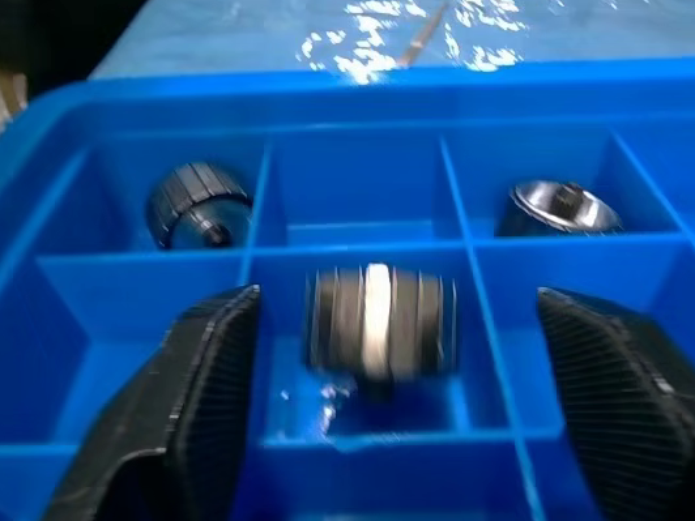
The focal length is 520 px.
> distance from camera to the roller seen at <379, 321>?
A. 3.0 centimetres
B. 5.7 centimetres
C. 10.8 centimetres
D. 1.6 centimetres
C.
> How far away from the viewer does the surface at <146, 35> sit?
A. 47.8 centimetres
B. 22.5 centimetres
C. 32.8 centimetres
C.
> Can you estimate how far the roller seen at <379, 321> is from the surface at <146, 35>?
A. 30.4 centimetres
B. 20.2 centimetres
A.
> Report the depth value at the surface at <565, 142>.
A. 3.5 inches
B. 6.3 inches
B.
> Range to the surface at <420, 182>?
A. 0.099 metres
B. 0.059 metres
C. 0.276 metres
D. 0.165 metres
D.
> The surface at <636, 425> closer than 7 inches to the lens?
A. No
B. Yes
B.
